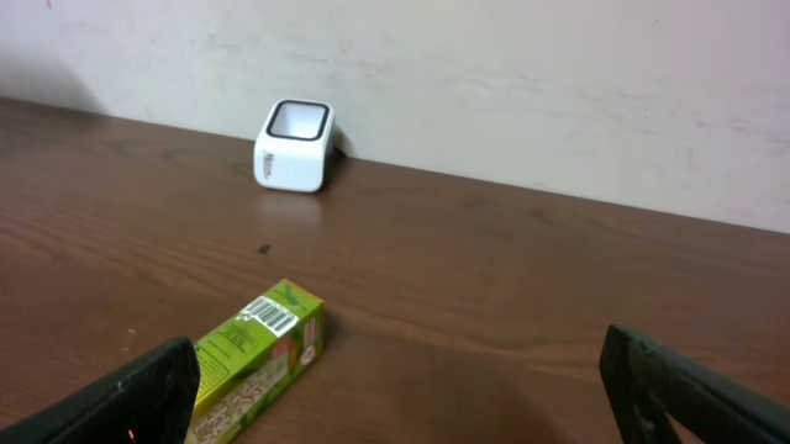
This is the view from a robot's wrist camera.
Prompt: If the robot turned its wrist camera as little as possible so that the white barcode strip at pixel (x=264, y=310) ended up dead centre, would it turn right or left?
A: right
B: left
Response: B

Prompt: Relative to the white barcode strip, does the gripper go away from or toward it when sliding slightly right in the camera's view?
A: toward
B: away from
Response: B

